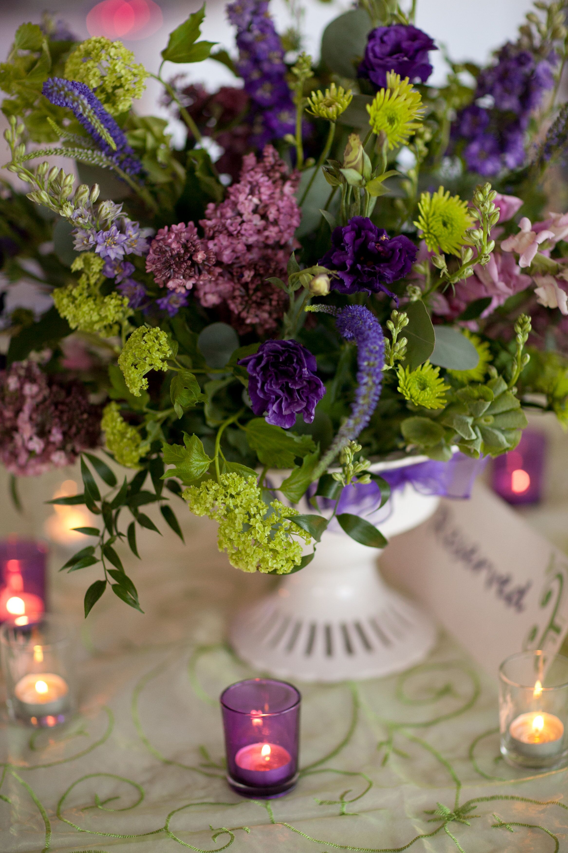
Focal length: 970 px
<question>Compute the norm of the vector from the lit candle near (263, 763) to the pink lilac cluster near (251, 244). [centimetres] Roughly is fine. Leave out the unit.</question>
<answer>32</answer>
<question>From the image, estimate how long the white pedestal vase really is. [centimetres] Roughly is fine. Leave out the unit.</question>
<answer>19</answer>
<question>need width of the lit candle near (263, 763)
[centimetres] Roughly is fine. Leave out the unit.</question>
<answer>3</answer>
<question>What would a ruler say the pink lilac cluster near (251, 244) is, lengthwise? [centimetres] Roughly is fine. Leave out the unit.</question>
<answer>11</answer>
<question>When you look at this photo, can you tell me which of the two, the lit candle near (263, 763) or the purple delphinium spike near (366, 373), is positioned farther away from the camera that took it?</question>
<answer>lit candle</answer>
